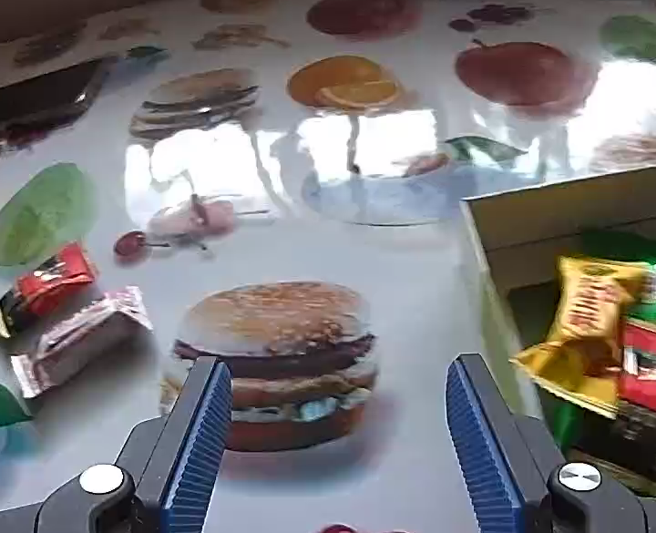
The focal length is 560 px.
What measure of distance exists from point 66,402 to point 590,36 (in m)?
0.407

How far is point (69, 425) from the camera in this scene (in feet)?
0.745

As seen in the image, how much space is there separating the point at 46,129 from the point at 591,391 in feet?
1.342

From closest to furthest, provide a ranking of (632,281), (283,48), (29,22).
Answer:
(632,281) < (283,48) < (29,22)

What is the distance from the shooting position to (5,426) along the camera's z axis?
0.755 ft

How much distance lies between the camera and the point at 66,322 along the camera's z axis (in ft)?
0.802

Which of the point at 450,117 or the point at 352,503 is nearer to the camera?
the point at 352,503

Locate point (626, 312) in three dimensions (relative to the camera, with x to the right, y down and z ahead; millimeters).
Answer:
(112, 19, 191)

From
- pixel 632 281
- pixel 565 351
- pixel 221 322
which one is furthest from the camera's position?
pixel 221 322

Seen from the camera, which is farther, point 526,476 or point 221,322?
point 221,322

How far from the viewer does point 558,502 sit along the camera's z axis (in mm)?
74

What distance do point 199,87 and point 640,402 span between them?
348 millimetres

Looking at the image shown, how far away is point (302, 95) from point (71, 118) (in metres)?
0.190

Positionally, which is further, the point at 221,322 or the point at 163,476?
the point at 221,322

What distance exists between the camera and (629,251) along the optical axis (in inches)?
8.75

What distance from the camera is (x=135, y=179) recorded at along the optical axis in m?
0.330

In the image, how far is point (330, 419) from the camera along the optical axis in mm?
214

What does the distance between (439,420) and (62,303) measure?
0.198m

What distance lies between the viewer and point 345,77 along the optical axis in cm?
36.3

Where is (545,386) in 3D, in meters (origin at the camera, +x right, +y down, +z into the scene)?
(0.071, 0.040, 0.171)

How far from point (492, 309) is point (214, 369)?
11.3cm

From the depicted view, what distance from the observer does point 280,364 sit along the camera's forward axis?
0.765 ft

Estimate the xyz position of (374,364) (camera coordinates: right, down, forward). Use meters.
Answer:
(0.019, 0.040, 0.226)
